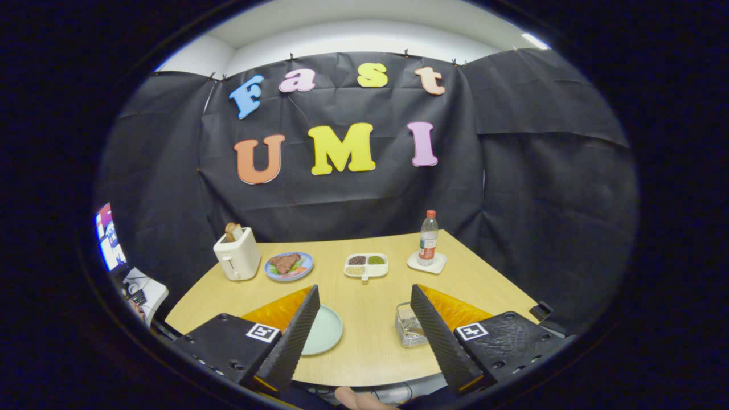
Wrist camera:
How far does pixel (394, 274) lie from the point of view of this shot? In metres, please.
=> approximately 0.610 m
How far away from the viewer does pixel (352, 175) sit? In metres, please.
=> approximately 0.989 m
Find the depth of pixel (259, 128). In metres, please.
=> approximately 0.818 m
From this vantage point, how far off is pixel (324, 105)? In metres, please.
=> approximately 0.849 m
